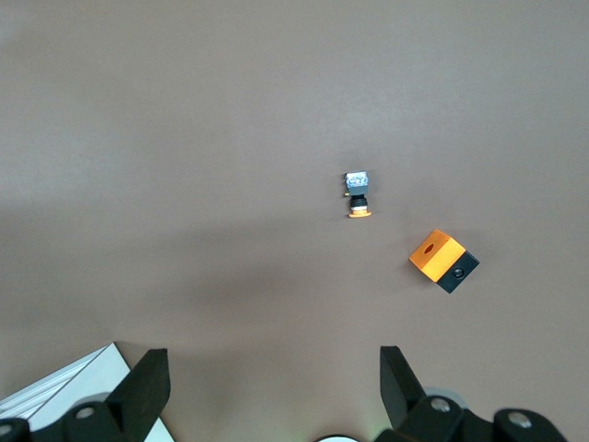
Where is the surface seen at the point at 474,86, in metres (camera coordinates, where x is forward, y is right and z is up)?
(0.593, 0.299, 0.225)

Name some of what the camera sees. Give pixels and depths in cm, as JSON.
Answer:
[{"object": "white cabinet", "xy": [76, 394], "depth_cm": 57.6}]

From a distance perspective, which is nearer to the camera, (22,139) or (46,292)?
(22,139)

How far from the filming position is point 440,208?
631mm

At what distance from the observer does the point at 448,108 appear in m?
0.601

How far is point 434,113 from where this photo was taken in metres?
0.604

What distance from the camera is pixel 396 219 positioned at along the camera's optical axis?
63.8cm

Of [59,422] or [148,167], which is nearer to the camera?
[59,422]

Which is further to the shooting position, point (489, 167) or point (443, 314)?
point (443, 314)

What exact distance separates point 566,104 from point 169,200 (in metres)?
0.699

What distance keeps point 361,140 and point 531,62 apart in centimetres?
30.2

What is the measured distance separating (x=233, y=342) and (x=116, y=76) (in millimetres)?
526

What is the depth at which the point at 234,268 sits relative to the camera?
67.0 centimetres

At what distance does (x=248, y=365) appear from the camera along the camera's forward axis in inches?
27.67

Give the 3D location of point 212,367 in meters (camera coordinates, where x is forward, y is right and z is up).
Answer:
(0.707, -0.161, -0.288)

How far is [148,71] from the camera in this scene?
0.616m

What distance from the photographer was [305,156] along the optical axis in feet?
2.059

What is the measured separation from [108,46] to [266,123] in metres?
0.298
